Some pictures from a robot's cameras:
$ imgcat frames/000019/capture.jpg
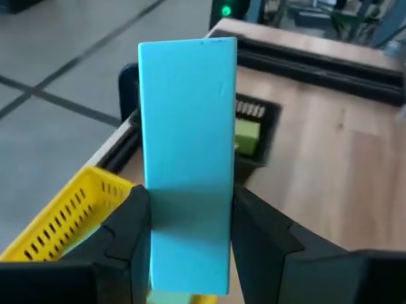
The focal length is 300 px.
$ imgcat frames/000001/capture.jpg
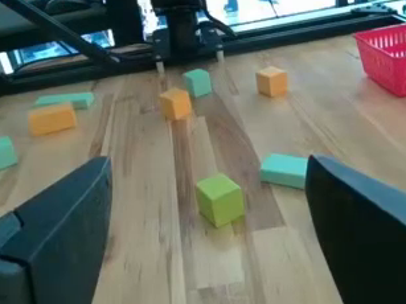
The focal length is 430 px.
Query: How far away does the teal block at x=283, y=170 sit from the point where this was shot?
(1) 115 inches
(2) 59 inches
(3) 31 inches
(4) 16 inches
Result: 4
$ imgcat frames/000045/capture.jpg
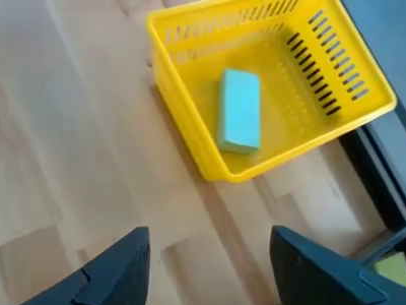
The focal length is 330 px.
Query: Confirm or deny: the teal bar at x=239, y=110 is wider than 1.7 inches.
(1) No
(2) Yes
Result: 1
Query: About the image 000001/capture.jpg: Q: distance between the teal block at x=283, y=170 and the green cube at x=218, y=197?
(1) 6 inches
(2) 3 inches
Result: 2
